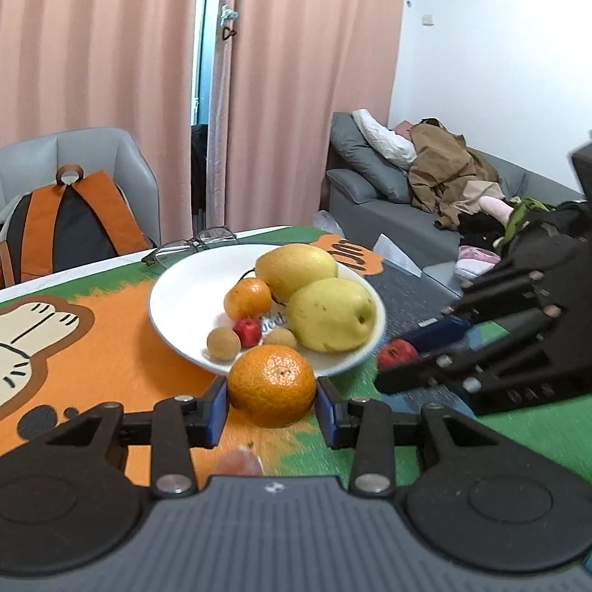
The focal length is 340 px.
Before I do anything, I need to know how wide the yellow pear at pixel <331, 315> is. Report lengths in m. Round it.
0.07 m

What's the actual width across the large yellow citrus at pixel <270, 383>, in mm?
37 mm

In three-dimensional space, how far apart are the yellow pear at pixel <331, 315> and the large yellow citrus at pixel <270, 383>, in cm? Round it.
12 cm

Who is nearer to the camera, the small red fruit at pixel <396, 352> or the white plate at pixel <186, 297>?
the small red fruit

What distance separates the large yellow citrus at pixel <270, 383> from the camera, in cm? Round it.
14 cm

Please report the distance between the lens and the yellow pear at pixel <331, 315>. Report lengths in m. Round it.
0.24 m

